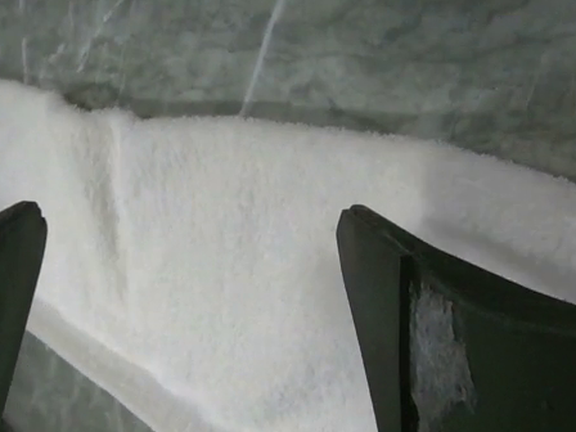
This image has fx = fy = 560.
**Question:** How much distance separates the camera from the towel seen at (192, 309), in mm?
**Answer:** 265 millimeters

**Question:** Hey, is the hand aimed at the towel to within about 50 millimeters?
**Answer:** nope

